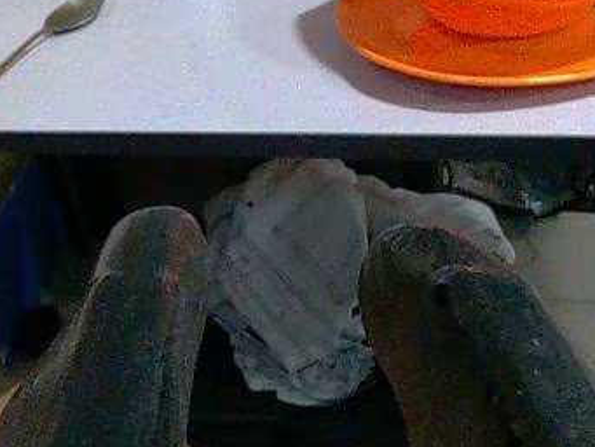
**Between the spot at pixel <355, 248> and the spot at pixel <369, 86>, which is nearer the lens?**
The spot at pixel <369, 86> is closest.

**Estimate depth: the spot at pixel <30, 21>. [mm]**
527 mm.

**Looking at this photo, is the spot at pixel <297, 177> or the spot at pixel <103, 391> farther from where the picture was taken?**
I'd go with the spot at pixel <297, 177>.

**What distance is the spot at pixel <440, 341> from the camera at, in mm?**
Its depth is about 76 mm.

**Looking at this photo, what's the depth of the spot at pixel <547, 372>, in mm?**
Close to 66 mm.

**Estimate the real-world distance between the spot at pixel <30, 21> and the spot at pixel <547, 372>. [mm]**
Looks like 542 mm.

